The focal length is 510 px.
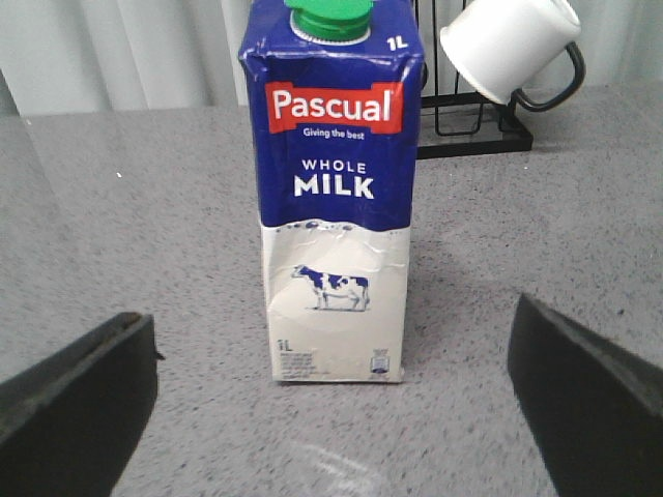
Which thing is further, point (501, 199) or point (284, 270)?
point (501, 199)

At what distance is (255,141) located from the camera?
8.37 inches

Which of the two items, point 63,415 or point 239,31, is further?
point 239,31

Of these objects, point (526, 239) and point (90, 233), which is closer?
point (526, 239)

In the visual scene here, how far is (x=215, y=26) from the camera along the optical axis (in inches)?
24.24

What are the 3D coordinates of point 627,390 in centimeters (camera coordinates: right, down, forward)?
(3.9, 2.2, 6.8)

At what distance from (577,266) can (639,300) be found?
45 mm

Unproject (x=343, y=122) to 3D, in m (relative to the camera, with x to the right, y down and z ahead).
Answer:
(0.004, -0.042, 0.206)

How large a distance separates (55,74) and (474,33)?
0.514 m

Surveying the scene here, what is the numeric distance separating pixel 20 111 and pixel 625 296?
0.718m

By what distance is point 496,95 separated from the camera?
0.461 metres

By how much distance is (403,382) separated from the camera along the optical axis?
11.64 inches

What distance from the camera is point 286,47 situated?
0.636 feet

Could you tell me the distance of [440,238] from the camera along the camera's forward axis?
40.5 centimetres

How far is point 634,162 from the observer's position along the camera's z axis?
1.597ft

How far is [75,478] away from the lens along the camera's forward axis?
2.81 inches

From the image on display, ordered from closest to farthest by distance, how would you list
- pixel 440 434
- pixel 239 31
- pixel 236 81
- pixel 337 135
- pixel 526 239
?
pixel 337 135 → pixel 440 434 → pixel 526 239 → pixel 239 31 → pixel 236 81

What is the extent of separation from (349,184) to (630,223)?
299 millimetres

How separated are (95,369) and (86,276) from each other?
34.9 cm

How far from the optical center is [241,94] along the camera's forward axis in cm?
65.2

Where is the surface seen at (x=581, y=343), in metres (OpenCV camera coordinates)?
(0.039, 0.018, 0.080)

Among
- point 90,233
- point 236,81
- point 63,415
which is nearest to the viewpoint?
point 63,415

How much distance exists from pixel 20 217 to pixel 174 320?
0.727 feet
